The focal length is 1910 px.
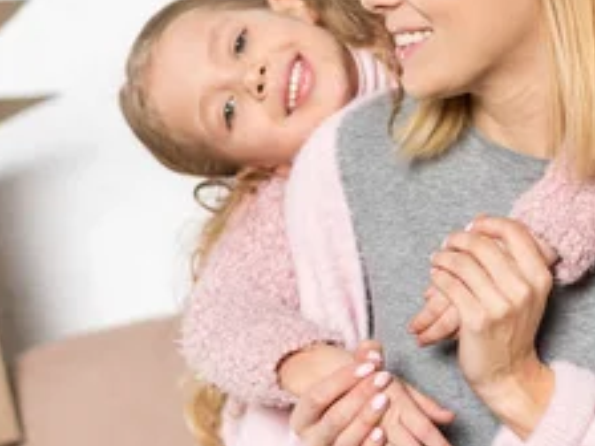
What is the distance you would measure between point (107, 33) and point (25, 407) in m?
0.55

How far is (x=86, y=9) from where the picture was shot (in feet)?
8.31

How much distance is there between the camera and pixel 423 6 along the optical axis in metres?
1.33

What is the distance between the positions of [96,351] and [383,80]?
64cm

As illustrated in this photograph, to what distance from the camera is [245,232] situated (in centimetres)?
165

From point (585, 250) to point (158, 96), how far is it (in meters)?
0.50

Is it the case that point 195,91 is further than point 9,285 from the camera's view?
No

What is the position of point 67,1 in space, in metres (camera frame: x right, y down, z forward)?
(-0.30, -0.29, 2.54)

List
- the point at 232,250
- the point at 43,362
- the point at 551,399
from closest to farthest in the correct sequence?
1. the point at 551,399
2. the point at 232,250
3. the point at 43,362

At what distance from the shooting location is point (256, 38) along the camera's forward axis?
1695mm

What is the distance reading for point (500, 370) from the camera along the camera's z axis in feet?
4.39

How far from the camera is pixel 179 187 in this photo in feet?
8.14

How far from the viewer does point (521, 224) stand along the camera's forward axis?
1374 mm

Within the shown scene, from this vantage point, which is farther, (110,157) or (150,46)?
(110,157)

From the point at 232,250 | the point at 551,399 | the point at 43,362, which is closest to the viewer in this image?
the point at 551,399

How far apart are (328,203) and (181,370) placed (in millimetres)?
596

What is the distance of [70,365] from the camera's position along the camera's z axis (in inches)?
86.6

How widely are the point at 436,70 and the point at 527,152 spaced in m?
0.14

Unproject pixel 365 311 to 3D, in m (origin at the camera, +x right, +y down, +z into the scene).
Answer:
(0.05, 0.07, 1.55)

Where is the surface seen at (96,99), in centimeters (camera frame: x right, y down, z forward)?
(-26, -16, 253)

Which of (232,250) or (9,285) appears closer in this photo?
(232,250)

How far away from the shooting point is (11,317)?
2593 millimetres

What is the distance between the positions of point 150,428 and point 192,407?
1.36 feet
